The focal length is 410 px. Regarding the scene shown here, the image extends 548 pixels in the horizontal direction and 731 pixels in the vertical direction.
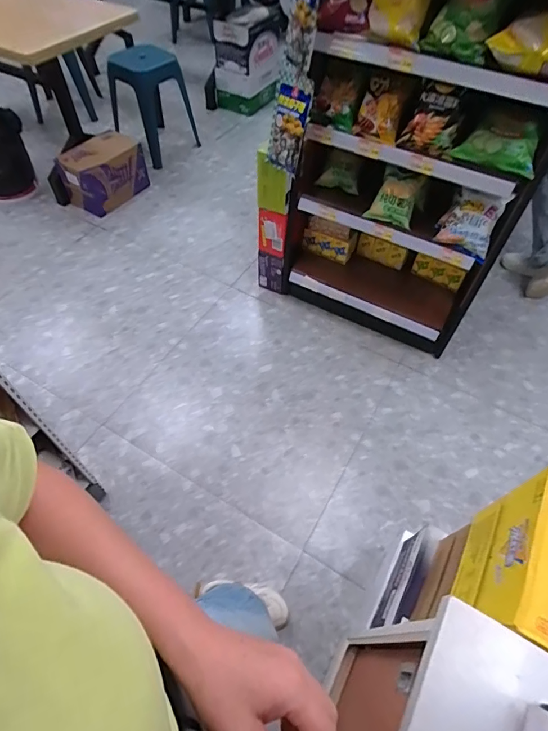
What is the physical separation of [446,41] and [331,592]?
147.7cm

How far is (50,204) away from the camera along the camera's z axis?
2.123m

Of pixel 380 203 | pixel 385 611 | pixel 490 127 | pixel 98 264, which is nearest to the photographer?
pixel 385 611

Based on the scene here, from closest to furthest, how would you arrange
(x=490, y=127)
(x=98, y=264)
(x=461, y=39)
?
(x=461, y=39) → (x=490, y=127) → (x=98, y=264)

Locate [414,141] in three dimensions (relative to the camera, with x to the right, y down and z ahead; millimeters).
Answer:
(413, -659, 1221)

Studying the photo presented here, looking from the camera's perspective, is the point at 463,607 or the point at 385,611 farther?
the point at 385,611

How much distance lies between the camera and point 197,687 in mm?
289

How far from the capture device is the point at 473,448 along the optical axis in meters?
1.428

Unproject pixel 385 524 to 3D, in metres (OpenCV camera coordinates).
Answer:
(0.339, 0.485, 1.265)

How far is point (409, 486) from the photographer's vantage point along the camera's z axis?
133.6 centimetres

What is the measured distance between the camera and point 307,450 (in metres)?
1.404

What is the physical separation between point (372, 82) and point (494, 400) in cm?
115.5

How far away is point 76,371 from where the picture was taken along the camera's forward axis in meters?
1.569

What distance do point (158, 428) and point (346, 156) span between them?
3.809 ft

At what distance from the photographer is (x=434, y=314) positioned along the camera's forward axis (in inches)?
68.37

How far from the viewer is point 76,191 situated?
1998mm

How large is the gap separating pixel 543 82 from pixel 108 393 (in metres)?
1.567

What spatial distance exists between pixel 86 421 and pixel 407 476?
1104 millimetres

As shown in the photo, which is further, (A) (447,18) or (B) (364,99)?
(B) (364,99)

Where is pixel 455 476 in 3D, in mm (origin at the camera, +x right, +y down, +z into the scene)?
(595, 364, 1359)

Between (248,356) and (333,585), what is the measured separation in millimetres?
841

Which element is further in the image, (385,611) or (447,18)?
(447,18)

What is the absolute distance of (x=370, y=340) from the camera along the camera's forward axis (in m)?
1.696
